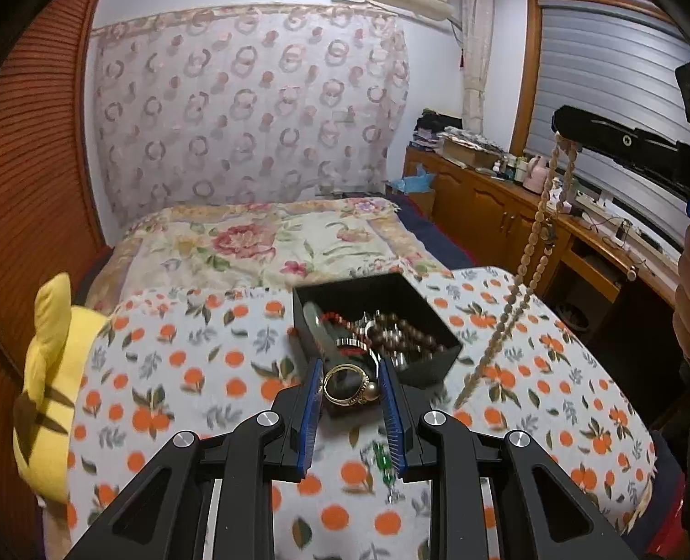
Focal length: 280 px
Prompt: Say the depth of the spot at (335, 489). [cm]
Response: From the viewpoint of this photo, the spot at (335, 489) is 17.3 cm away.

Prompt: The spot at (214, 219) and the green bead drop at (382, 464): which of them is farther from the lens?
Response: Depth comparison of the spot at (214, 219) and the green bead drop at (382, 464): the farther is the spot at (214, 219).

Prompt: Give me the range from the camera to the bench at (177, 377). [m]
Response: From where the picture was taken, the bench at (177, 377) is about 0.237 m away.

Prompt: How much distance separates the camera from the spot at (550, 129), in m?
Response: The depth of the spot at (550, 129) is 1.315 m.

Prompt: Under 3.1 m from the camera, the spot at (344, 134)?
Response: yes

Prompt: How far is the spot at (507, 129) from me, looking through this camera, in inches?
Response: The spot at (507, 129) is at a depth of 62.5 in.

